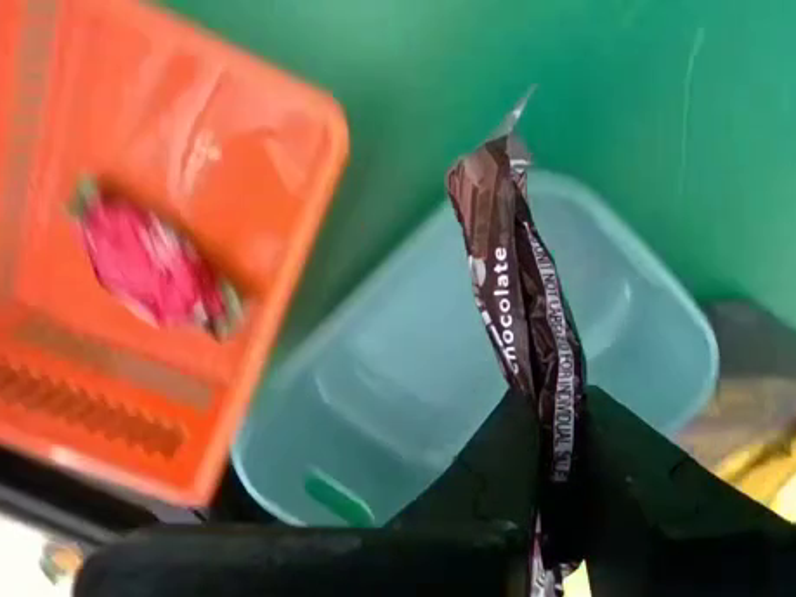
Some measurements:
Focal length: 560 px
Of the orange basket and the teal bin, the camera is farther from the teal bin.
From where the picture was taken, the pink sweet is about 8 inches away.
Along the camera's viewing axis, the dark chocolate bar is 4 inches out.
